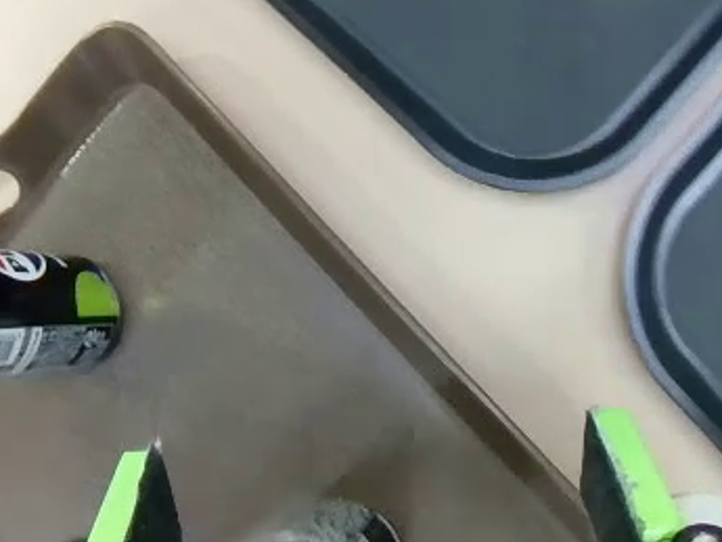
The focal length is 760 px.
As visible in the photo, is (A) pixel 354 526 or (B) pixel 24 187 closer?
(A) pixel 354 526

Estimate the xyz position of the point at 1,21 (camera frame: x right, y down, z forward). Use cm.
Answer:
(-19.4, -13.3, 36.2)

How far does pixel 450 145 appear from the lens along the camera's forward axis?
29.5 centimetres

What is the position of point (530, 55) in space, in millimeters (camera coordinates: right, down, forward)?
(68, -84, 287)

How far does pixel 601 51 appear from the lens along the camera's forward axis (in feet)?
0.92

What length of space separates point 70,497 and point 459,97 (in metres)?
0.26

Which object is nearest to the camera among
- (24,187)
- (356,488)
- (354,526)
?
(354,526)

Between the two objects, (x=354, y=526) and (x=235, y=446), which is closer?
(x=354, y=526)

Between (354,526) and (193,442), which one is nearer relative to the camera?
(354,526)

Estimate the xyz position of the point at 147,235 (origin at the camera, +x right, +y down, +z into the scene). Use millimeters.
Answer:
(-95, -15, 329)

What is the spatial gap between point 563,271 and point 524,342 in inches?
1.24

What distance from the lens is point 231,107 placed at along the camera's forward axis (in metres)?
0.32

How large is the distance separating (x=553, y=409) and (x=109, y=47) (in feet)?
0.81

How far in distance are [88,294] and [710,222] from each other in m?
0.25

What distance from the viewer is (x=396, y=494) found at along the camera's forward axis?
0.30m

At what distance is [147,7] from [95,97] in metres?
0.05

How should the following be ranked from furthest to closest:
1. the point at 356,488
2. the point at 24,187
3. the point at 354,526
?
the point at 24,187, the point at 356,488, the point at 354,526

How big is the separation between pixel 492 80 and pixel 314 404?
14.9 centimetres

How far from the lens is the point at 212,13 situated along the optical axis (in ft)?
1.07

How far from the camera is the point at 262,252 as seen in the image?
1.029 feet

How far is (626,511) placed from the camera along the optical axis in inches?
4.30

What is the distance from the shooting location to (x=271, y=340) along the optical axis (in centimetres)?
31.2

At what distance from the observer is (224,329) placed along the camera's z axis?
318 mm
